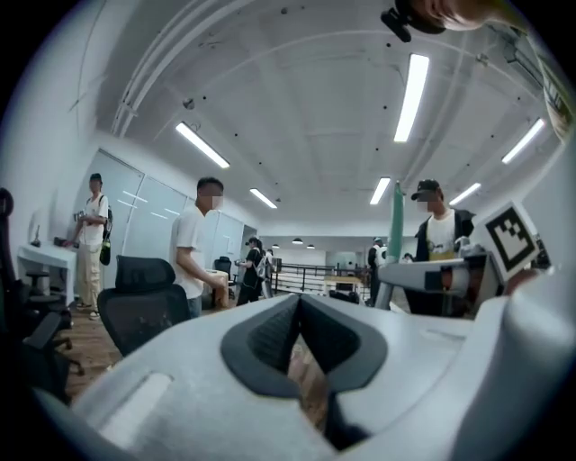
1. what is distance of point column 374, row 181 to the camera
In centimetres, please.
370.7 cm
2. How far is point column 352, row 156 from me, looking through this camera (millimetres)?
2949 mm
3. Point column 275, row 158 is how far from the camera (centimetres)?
333.8 cm
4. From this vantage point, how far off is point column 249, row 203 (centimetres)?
488.7 cm
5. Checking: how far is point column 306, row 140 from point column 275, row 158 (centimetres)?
99.9 cm
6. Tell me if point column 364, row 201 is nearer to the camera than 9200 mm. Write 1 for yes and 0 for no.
1
